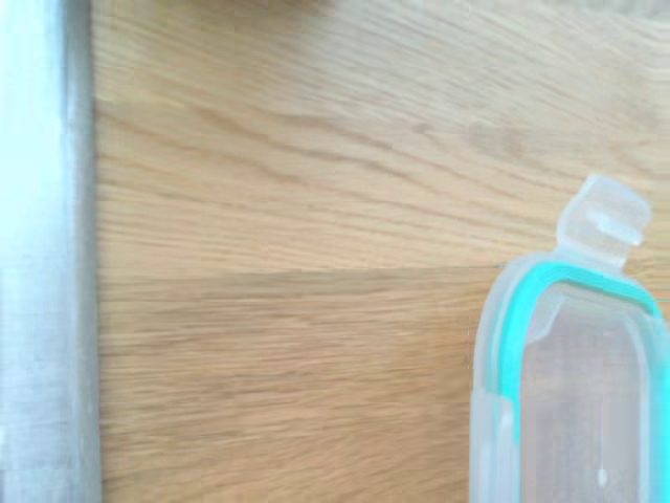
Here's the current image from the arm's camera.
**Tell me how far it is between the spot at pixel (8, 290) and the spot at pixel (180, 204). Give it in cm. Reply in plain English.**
Around 5.0 centimetres, point to point.

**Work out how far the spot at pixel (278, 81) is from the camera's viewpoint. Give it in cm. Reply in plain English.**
Roughly 19.9 centimetres from the viewpoint.

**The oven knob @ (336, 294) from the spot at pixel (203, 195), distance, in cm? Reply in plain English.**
I can't spot any oven knob.

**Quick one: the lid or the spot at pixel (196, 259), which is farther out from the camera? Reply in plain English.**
The lid is more distant.

